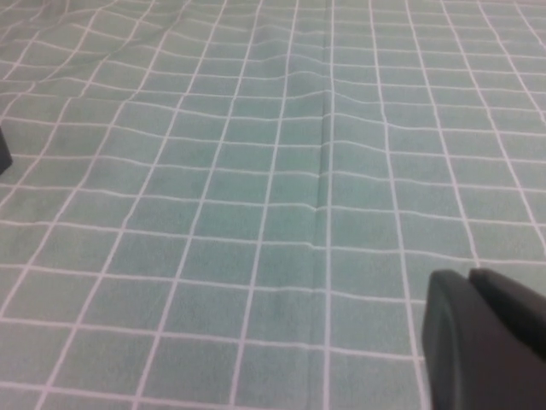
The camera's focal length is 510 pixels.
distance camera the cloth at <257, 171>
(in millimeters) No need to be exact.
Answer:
412 millimeters.
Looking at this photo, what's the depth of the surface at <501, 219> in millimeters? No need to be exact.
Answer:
368 millimeters.
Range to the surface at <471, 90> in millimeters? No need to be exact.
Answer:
512 millimeters.
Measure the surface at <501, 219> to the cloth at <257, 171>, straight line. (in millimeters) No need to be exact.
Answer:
183 millimeters.
